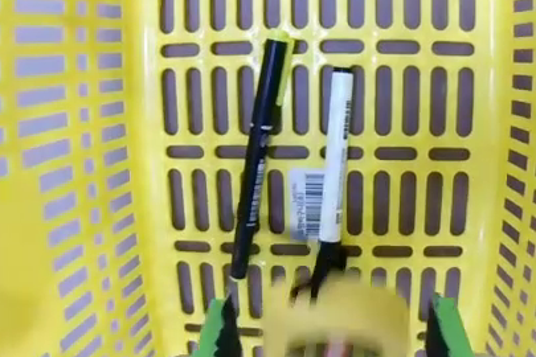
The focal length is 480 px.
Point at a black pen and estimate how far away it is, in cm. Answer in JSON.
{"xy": [257, 161], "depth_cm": 23.5}
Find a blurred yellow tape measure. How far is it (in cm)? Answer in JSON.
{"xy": [336, 325], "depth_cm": 21.4}
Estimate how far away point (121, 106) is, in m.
0.226
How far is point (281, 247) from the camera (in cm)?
25.7
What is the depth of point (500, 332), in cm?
22.9
